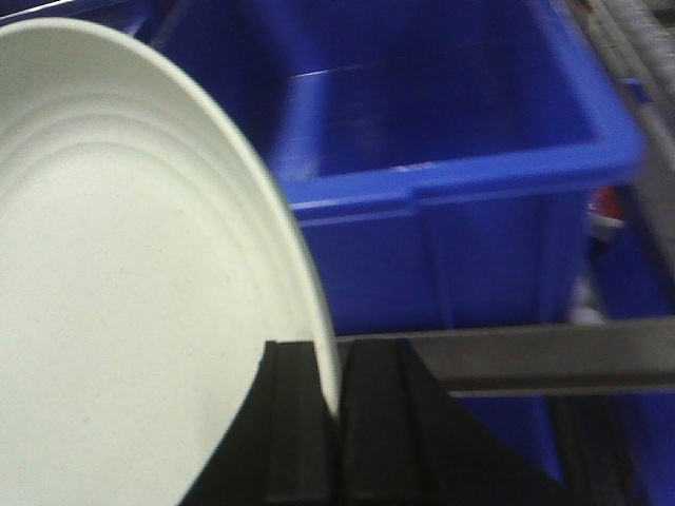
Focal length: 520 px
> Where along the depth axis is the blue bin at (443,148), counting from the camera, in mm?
557 mm
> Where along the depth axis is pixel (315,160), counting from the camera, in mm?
592 mm
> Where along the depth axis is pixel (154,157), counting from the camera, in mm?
161 mm
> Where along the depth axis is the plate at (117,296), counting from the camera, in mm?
165 mm
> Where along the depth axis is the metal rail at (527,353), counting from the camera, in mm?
385 mm
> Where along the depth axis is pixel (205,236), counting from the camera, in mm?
153 mm
